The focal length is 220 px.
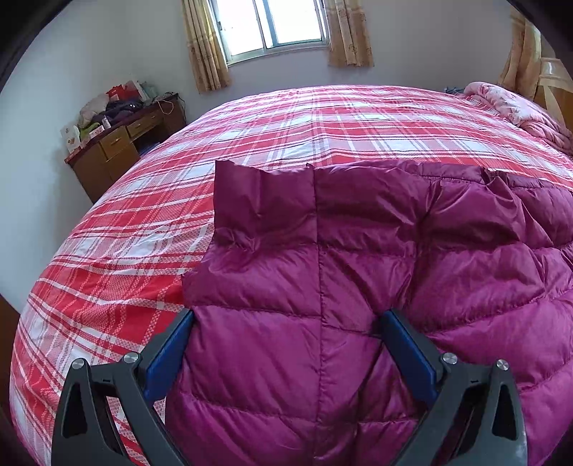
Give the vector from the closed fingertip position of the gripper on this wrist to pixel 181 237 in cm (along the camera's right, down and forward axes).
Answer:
(-11.1, -4.4, 7.9)

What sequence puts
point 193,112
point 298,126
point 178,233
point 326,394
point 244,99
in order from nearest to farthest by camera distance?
point 326,394, point 178,233, point 298,126, point 244,99, point 193,112

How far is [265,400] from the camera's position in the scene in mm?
76

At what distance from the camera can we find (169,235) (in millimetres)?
219

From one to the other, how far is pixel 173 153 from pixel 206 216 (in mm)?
333

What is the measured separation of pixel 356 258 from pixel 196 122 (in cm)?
91.8

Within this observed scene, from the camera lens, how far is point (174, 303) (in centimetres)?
15.0

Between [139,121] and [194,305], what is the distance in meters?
1.965

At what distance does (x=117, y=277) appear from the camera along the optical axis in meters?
0.184

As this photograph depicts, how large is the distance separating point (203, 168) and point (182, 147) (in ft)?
0.703

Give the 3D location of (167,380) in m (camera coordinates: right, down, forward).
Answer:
(-0.050, 0.055, 0.068)

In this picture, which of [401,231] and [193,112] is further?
[193,112]

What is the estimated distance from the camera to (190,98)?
5.538ft

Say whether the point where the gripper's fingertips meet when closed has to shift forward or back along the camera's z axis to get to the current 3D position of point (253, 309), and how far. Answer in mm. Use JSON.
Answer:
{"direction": "back", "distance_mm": 29}

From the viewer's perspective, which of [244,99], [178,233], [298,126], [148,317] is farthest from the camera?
[244,99]

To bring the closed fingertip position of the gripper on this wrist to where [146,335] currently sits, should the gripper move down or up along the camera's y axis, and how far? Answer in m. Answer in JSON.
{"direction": "down", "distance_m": 0.033}

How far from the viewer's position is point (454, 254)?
93 mm

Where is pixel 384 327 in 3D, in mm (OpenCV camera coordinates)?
(45, 38, 94)

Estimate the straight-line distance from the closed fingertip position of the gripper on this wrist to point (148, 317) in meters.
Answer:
0.114

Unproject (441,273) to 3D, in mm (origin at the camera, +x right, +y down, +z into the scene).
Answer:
(78, 14, 93)

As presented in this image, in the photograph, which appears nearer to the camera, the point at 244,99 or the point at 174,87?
the point at 244,99

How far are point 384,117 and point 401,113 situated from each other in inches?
3.07

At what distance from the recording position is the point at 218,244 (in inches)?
5.09

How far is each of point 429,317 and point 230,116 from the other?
76.6 centimetres

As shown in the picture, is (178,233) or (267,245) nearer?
(267,245)

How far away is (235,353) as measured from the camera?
0.286ft

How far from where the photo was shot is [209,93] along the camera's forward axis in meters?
1.657
